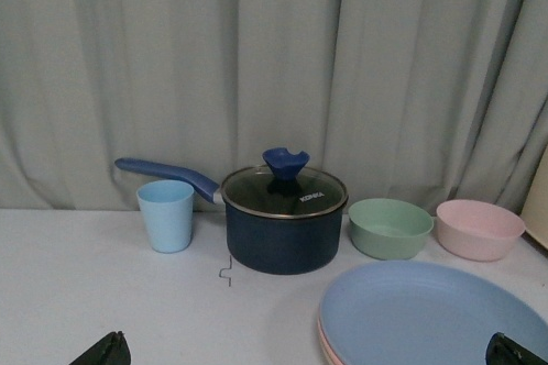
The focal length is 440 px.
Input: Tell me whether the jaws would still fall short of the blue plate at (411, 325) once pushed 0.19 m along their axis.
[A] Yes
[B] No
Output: [A]
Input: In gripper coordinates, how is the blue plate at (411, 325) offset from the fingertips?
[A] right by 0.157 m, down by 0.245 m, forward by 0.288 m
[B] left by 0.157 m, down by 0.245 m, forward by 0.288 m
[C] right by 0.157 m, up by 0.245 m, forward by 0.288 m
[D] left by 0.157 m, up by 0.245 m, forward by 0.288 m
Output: [A]
